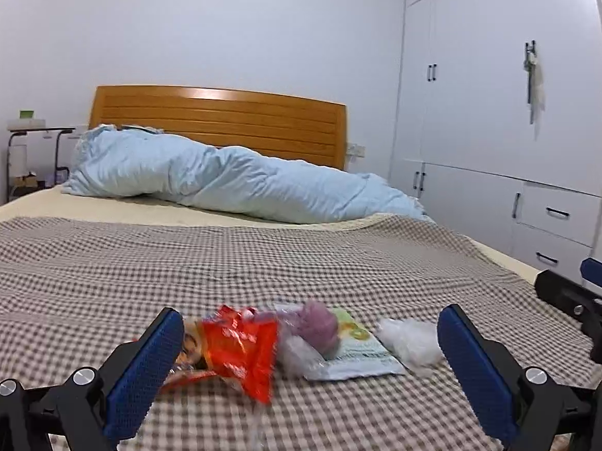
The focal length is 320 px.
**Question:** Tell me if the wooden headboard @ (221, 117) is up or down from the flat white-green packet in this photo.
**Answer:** up

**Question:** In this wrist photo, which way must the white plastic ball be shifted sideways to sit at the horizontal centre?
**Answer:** left

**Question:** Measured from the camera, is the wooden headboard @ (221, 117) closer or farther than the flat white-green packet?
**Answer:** farther

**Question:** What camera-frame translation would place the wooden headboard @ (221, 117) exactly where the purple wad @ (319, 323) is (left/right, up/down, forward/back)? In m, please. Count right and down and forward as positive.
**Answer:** (+0.585, +0.792, -1.601)

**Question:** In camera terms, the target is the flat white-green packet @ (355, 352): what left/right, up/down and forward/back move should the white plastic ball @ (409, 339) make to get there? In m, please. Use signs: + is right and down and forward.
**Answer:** (-0.071, +0.010, -0.007)

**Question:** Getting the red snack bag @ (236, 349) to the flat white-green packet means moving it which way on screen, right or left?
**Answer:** right

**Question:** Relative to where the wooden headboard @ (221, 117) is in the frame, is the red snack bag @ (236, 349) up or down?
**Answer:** down

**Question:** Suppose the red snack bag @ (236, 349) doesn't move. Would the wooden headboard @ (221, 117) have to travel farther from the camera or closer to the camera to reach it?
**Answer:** closer

